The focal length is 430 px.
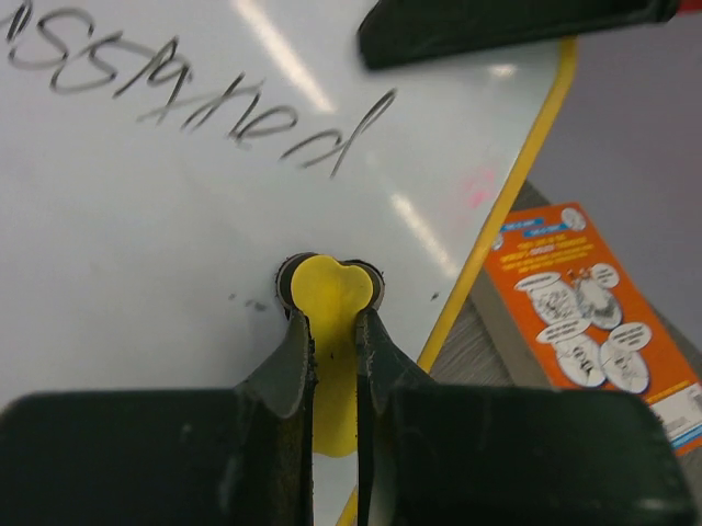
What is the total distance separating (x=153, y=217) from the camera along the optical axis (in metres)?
0.152

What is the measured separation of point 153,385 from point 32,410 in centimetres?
15.5

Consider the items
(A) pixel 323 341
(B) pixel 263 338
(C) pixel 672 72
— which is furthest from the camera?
(C) pixel 672 72

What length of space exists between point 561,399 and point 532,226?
334mm

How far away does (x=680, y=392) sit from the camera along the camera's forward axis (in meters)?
0.295

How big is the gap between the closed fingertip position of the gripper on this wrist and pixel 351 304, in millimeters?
15

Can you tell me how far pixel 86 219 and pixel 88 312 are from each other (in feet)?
0.122

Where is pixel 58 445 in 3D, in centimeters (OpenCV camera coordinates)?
(-2.1, 1.3, 3.1)

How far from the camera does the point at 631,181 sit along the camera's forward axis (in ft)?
1.238

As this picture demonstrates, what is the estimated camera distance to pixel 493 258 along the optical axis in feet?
1.029

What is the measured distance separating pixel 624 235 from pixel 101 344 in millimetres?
415

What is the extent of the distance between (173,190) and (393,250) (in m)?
0.080

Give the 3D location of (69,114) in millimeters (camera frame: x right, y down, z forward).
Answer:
(-96, -51, 144)

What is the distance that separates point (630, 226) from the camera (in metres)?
0.386

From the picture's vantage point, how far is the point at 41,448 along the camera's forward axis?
3.1 centimetres

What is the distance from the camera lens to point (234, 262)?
0.156 meters

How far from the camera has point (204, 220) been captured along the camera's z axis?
6.00 inches

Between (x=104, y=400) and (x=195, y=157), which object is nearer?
(x=104, y=400)

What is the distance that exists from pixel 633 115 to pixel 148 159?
1.265 feet

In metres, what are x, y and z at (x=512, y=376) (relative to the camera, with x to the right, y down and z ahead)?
(0.112, 0.077, 0.298)

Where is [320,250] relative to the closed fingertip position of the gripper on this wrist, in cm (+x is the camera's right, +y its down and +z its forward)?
(-0.8, -2.4, 0.5)

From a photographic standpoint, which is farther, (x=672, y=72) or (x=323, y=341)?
(x=672, y=72)

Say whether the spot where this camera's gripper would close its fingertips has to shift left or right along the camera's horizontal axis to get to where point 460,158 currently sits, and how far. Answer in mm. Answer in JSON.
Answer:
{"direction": "right", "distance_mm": 40}

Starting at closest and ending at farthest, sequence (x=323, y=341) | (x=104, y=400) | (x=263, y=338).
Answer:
1. (x=104, y=400)
2. (x=323, y=341)
3. (x=263, y=338)

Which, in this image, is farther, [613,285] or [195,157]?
[613,285]

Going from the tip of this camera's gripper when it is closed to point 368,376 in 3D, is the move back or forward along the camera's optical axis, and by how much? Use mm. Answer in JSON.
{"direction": "back", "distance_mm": 60}

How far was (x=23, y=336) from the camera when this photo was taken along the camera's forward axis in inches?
6.76
